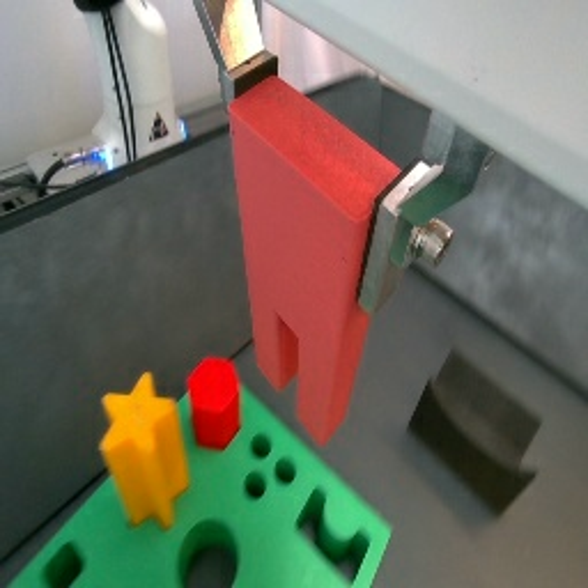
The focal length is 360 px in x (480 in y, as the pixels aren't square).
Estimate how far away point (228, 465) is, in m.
0.35
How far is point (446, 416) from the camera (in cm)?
40.2
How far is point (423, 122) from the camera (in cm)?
65.5
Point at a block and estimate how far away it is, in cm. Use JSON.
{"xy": [143, 451], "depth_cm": 25.0}
